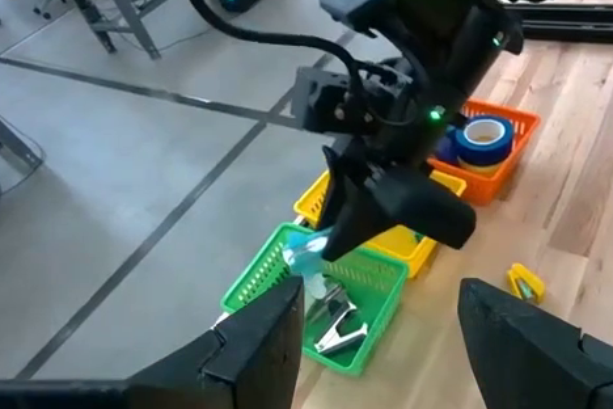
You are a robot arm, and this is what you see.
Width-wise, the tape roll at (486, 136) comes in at 0.060 m.
